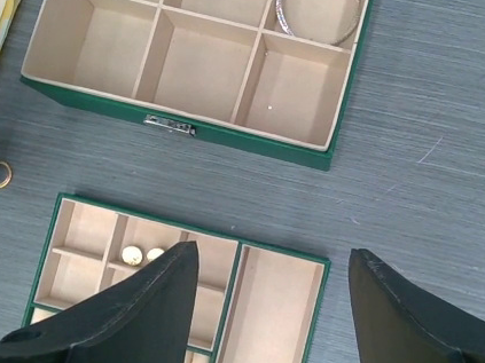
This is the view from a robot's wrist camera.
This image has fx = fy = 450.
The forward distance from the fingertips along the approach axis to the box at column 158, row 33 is 23.8 cm.
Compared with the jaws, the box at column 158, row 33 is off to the left.
